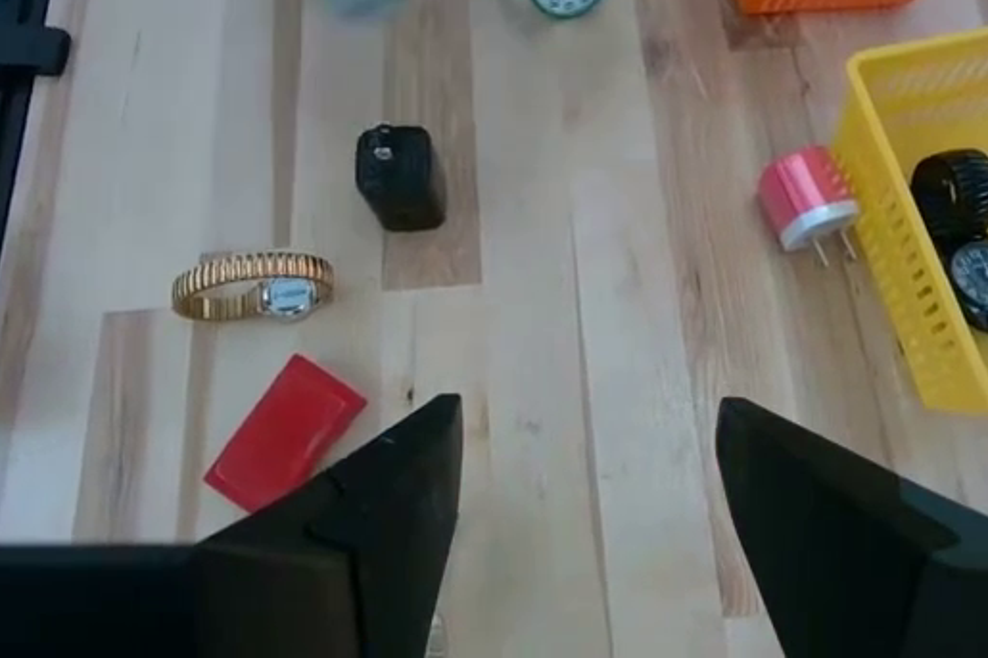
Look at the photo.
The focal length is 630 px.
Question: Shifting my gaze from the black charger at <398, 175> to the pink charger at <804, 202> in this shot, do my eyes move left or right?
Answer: Right

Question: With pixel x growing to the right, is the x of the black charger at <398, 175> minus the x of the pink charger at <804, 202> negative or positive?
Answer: Negative

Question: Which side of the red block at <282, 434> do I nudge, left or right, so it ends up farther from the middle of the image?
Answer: Right

